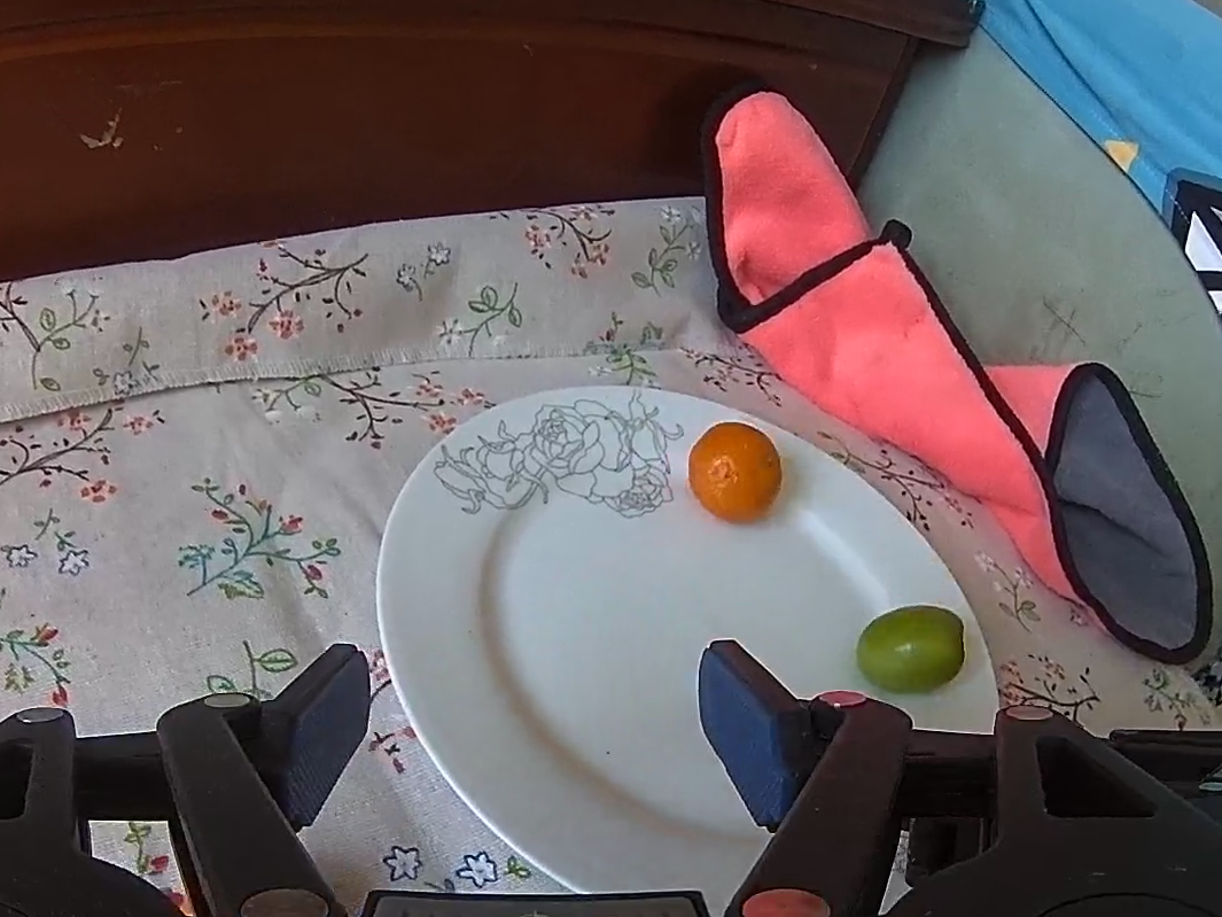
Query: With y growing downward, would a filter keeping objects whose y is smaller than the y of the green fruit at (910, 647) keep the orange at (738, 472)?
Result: Yes
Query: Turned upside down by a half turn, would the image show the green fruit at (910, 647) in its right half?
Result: No
